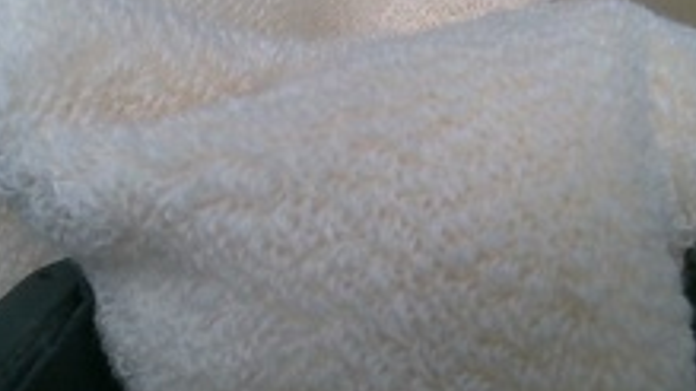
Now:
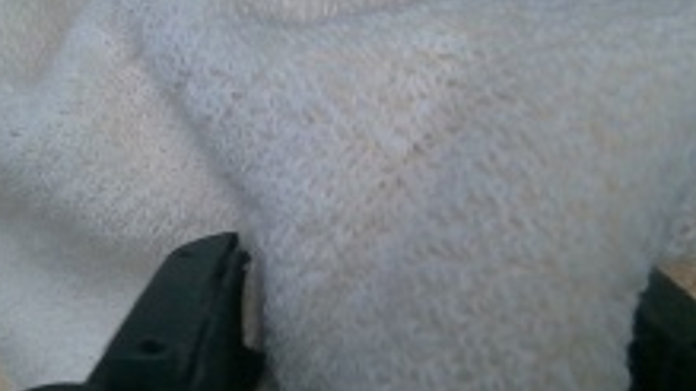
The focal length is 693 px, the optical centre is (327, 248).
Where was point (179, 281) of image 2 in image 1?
on the gripper
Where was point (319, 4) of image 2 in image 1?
out of view
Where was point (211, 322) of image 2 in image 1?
on the gripper
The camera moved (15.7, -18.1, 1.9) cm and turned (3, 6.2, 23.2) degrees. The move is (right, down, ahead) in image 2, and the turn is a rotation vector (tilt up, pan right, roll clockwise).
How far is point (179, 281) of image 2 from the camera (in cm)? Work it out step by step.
In image 1: it moves with the camera, so can't triangulate
Depth by eye ~ 8.8 cm
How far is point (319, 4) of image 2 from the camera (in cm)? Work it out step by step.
In image 1: out of view, so can't triangulate
Depth by eye ~ 10.0 cm
